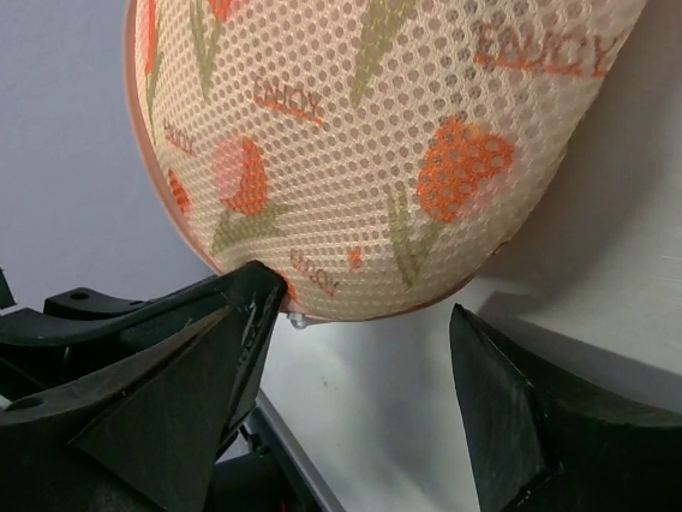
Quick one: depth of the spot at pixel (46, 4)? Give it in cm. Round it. 59 cm.
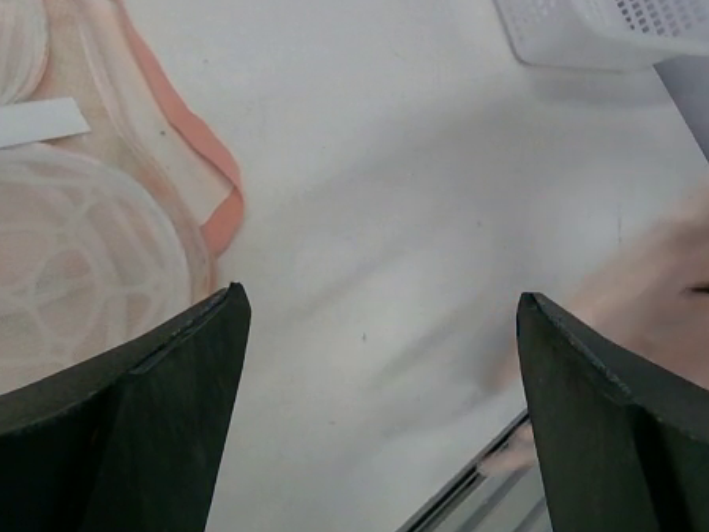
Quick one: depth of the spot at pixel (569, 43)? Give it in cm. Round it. 52 cm.
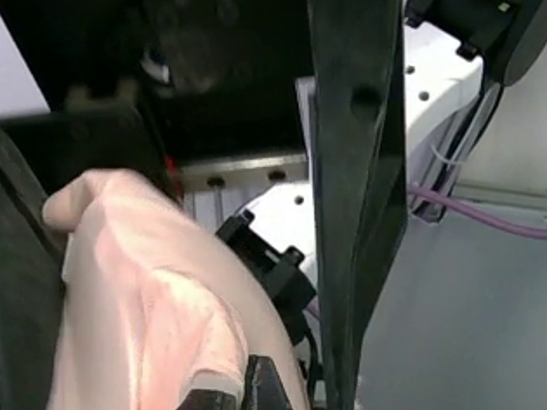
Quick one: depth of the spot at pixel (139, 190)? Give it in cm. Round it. 19 cm.
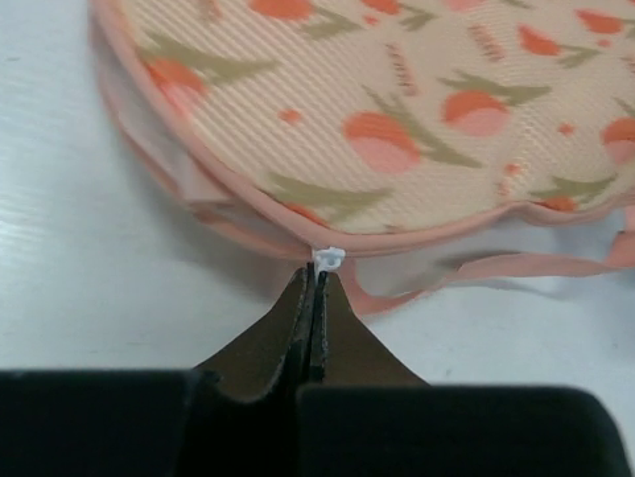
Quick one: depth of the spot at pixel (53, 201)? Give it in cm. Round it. 18 cm.
